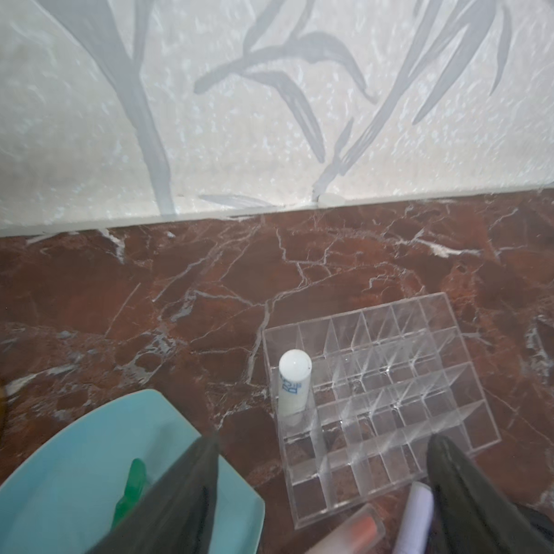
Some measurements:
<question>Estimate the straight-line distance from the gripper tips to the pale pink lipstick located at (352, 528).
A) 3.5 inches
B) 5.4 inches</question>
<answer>B)</answer>
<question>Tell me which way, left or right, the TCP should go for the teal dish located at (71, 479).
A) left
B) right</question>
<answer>A)</answer>
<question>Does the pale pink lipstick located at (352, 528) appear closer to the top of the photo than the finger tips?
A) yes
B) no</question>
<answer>B)</answer>
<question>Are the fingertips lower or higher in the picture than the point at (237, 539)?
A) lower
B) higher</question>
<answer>B)</answer>
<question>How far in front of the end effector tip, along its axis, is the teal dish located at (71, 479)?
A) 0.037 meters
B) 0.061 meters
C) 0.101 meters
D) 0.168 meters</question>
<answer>B)</answer>
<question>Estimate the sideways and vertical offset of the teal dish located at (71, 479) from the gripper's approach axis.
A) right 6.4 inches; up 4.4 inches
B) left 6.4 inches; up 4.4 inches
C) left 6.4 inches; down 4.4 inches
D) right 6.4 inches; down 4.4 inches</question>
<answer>C)</answer>
